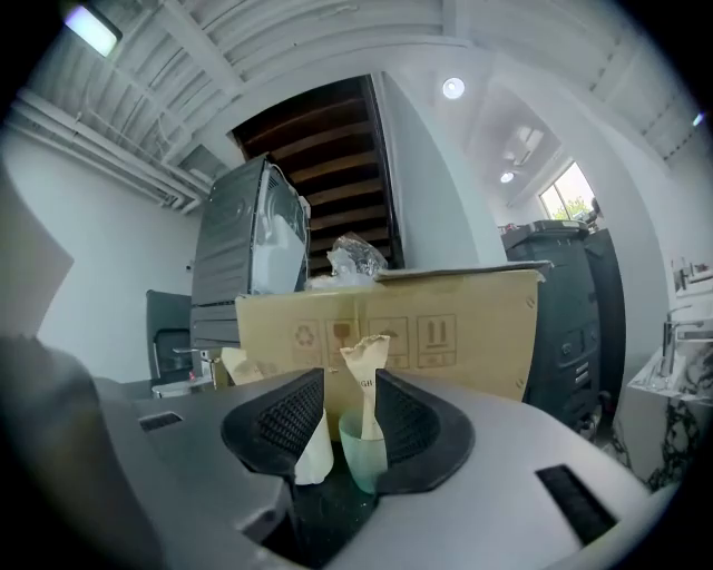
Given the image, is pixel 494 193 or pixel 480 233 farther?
pixel 494 193

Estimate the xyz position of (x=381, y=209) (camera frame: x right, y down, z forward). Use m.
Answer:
(0.281, -0.808, 1.719)

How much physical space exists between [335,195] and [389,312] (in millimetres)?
1701

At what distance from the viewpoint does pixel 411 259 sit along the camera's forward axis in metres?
1.58

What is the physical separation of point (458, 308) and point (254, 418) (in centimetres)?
21.2

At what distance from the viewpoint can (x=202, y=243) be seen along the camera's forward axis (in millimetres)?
724

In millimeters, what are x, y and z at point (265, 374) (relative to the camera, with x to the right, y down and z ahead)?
(-165, 166, 267)

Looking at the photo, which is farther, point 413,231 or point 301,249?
point 413,231

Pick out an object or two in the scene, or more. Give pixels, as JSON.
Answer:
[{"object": "green cup", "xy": [359, 455]}]

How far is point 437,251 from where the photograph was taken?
0.77 m

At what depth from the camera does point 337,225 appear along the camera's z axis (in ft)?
5.97

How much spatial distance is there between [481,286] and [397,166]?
169.3 cm

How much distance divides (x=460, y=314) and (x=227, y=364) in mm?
269

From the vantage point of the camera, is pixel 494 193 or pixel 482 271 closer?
pixel 482 271

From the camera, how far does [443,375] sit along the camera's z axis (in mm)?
186

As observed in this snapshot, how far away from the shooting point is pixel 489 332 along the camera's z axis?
174 mm

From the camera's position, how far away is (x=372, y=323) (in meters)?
0.21

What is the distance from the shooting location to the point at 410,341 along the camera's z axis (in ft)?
0.64
